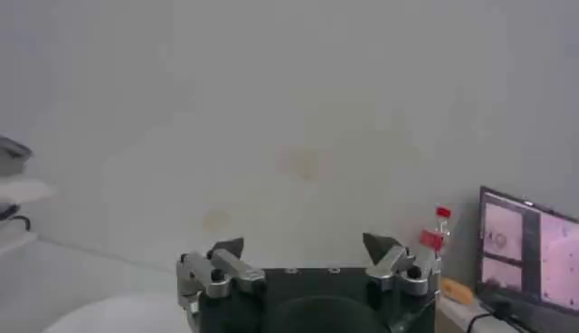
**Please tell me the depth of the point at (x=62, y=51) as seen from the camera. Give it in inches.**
roughly 24.1 inches

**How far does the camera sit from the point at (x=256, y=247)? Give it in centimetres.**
roughly 67.1 centimetres

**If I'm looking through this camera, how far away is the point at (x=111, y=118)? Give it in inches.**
roughly 24.7 inches

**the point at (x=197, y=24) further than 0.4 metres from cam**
yes

